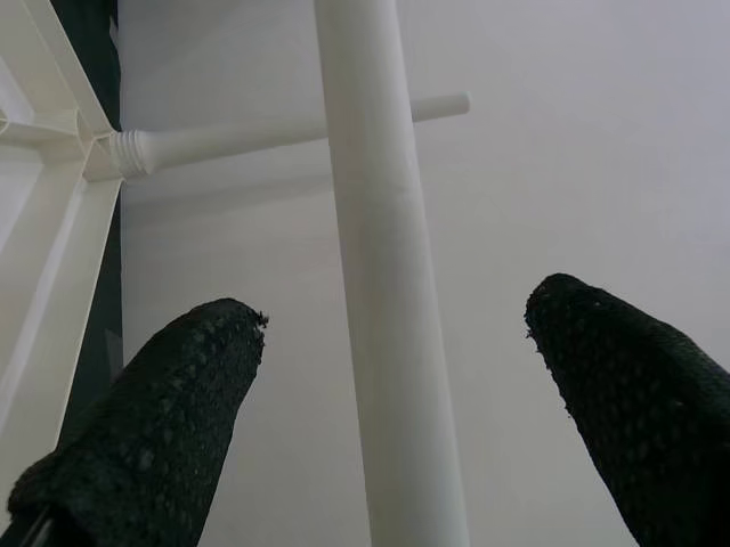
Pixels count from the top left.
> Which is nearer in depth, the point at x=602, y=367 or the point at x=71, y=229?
the point at x=602, y=367
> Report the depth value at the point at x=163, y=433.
0.061 m
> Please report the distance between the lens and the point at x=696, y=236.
0.626 m
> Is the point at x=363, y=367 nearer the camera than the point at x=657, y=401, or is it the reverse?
the point at x=657, y=401
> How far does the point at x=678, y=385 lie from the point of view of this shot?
0.062 m
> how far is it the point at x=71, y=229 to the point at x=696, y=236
0.724 m
